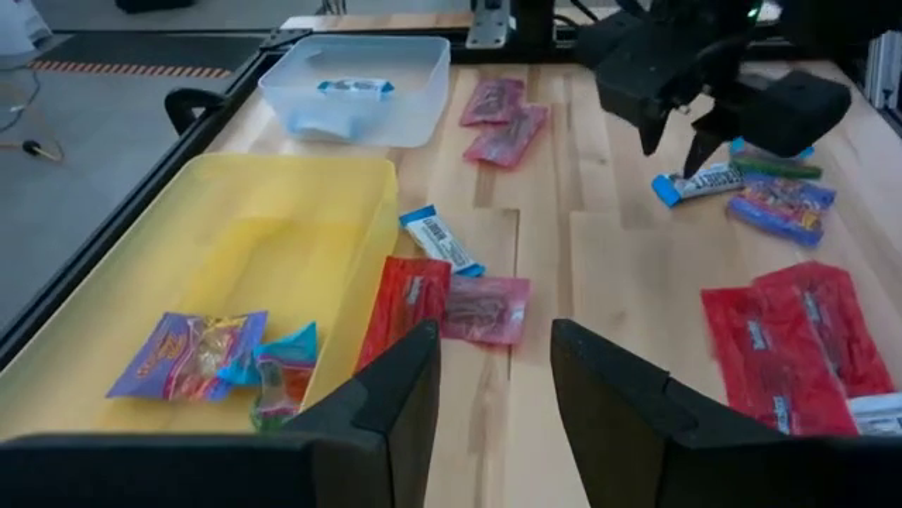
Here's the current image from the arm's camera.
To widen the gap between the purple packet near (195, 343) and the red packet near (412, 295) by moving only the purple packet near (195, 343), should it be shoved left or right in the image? left
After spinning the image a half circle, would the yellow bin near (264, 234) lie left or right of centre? right
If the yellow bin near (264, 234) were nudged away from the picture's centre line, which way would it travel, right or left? left
